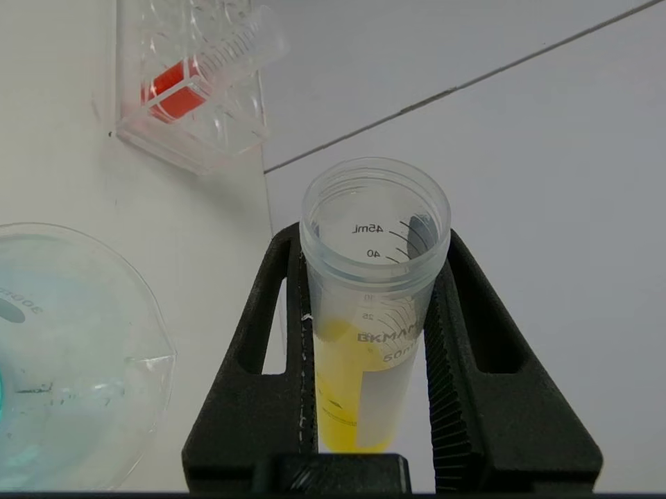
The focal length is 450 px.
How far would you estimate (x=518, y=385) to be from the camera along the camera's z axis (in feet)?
0.258

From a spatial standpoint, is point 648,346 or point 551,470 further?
point 648,346

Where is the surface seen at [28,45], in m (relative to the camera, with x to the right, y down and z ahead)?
(-0.178, -0.120, 0.261)

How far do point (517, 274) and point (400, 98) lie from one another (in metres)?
0.187

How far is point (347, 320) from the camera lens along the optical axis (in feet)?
0.349

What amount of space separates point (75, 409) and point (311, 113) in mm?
331

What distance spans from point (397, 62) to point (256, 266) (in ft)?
0.743

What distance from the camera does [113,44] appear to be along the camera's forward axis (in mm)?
323

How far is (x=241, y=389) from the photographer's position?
0.259ft

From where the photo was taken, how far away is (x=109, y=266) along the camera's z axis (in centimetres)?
26.8

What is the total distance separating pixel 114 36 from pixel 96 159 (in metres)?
0.109

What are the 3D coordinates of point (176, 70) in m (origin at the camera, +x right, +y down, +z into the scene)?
(-0.102, -0.117, 0.294)

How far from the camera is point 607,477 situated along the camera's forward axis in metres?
0.273

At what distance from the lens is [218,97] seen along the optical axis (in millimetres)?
307

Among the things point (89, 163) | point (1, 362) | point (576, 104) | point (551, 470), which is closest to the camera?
point (551, 470)

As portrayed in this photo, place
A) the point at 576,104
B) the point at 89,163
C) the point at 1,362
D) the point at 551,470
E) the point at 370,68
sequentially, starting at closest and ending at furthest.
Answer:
the point at 551,470, the point at 1,362, the point at 89,163, the point at 576,104, the point at 370,68

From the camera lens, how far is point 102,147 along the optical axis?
287mm

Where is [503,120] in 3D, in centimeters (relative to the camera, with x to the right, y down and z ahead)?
(13.3, -10.1, 35.5)

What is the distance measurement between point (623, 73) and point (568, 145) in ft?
0.198

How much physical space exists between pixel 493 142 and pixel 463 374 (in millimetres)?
309

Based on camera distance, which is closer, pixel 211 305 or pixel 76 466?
pixel 76 466

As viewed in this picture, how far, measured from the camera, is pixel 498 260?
0.332 m

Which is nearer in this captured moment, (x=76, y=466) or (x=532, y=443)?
(x=532, y=443)
